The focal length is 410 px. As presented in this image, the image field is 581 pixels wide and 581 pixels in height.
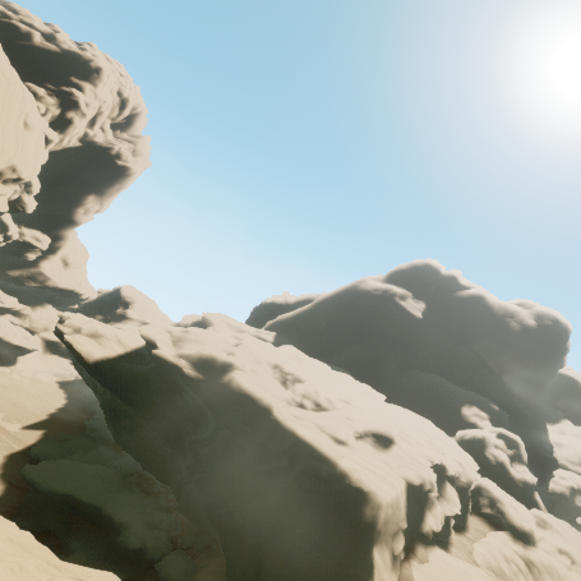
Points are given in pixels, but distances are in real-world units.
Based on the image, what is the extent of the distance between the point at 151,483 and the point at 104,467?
458 centimetres

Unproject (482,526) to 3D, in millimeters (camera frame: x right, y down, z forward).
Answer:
(14758, 18224, 29383)

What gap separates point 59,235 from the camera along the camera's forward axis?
73454 millimetres

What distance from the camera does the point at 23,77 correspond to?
52825 mm

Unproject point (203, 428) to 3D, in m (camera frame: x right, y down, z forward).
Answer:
(-5.90, 9.65, 28.00)

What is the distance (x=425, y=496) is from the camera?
25834 millimetres

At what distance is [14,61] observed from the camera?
52.4m

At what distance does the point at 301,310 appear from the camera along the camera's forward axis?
231ft

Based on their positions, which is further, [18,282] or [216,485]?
[18,282]

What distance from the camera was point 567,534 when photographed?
31.6 meters

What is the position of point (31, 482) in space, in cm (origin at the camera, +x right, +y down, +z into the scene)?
(-1923, 1445, 3073)

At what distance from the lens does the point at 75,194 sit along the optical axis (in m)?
69.6

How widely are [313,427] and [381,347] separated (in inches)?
1344

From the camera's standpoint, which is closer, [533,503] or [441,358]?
[533,503]

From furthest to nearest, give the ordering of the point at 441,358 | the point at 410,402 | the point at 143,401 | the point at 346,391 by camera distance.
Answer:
1. the point at 441,358
2. the point at 410,402
3. the point at 346,391
4. the point at 143,401

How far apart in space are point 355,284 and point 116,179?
43984mm

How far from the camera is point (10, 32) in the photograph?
52637 mm

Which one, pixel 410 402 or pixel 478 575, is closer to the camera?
pixel 478 575

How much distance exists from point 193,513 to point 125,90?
6298 centimetres

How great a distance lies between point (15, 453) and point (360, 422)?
120 ft

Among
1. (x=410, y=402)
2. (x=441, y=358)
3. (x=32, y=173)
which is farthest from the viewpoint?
(x=441, y=358)

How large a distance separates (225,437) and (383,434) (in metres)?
10.9

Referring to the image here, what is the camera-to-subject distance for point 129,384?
3052cm
